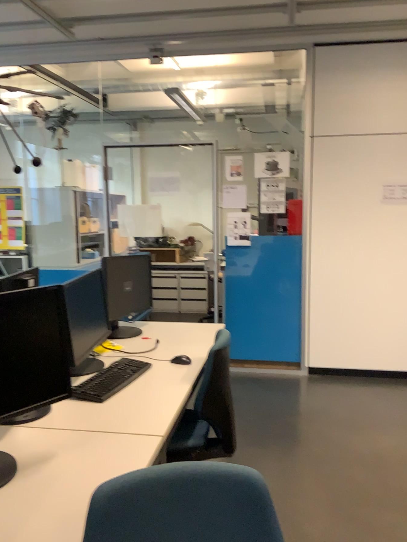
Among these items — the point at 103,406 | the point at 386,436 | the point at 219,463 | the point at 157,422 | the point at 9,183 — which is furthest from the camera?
the point at 9,183

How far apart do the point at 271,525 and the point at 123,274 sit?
6.77 feet

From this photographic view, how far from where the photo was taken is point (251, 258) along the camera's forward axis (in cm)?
438

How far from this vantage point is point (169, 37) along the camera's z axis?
12.4 ft

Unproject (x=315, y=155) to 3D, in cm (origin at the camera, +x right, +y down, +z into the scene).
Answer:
(95, -98, 413)

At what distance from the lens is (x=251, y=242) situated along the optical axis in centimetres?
436

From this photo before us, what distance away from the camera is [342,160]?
4.11 metres

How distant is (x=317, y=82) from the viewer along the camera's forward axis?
4054mm

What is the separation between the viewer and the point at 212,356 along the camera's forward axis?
2141mm

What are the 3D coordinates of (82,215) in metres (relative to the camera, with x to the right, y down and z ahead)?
(-1.18, -0.55, 4.78)

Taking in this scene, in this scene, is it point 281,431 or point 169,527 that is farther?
point 281,431

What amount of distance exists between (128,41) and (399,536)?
12.3ft

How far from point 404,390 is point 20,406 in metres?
3.38

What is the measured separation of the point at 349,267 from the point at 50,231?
2792mm

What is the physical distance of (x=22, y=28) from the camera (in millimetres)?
3758

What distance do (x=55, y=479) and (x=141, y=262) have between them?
6.15 feet

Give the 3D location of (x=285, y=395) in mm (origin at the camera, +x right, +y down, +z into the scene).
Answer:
(657, 995, 3885)

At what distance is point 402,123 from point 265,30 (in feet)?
4.46

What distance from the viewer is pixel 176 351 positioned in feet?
8.39

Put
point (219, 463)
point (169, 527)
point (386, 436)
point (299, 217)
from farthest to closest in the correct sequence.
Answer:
point (299, 217) > point (386, 436) > point (219, 463) > point (169, 527)

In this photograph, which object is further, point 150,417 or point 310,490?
point 310,490

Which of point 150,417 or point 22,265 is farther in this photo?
point 22,265

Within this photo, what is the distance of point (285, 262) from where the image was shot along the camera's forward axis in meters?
4.32
